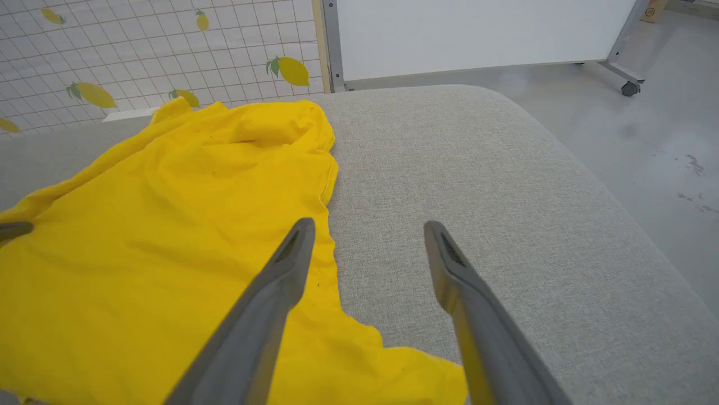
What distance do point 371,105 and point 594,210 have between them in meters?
0.276

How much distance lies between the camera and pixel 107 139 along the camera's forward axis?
1.106ft

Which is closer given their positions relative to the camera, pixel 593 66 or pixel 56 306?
pixel 56 306

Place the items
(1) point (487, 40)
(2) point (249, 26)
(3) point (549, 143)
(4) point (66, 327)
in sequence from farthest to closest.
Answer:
(1) point (487, 40) → (2) point (249, 26) → (3) point (549, 143) → (4) point (66, 327)

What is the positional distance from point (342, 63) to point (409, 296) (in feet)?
3.123

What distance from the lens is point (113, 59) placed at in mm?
719

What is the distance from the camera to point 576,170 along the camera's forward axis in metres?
0.305

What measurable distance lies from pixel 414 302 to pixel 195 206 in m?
0.197

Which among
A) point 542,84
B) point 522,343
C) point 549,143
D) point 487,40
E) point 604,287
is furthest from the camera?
point 542,84

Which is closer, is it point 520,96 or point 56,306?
point 56,306

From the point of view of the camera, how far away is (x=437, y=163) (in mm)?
290

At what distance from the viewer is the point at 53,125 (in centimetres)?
81.6

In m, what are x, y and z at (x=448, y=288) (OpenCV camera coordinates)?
(0.026, 0.026, 0.083)

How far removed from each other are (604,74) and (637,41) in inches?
21.13

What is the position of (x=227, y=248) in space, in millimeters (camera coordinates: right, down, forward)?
(-102, 36, 208)

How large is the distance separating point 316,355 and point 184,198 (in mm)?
175

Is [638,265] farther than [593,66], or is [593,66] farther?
[593,66]

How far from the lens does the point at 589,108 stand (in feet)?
3.322

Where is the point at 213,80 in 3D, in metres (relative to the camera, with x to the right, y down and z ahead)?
(-0.435, -0.357, 0.801)

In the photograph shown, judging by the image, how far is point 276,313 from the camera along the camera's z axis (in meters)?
0.072

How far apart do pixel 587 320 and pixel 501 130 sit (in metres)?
0.227

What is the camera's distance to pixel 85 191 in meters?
0.243

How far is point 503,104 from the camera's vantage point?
1.296 feet
